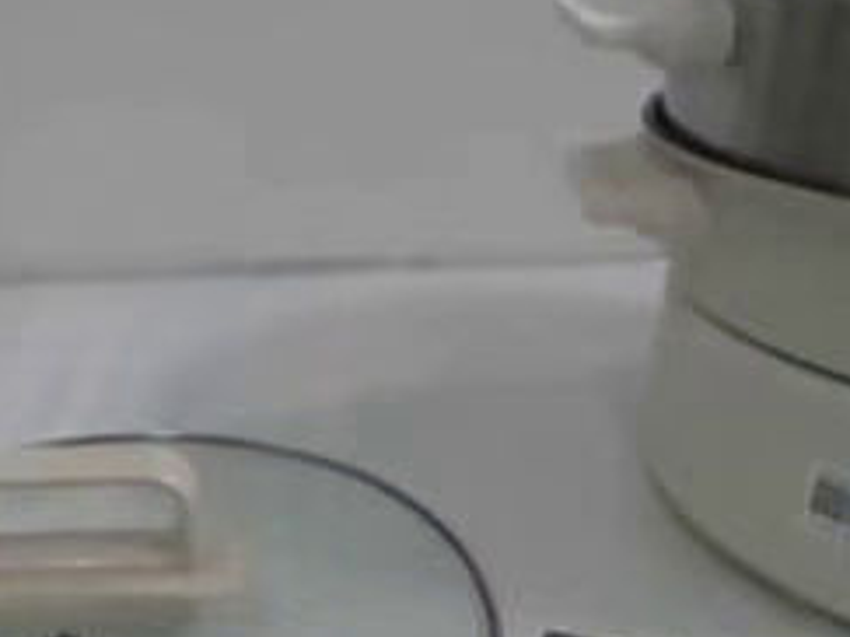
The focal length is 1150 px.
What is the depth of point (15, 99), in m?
0.70
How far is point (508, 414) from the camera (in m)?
0.54
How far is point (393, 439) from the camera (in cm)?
52.4
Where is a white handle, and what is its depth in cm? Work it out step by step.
Position in the image: (659, 19)
Endpoints: (571, 24), (732, 24)
Apparent size = 732 - 571 = 161 px
True size ≈ 4.9 cm
Depth = focal length · true size / apparent size = 1150 · 4.9 / 161 = 35.0 cm
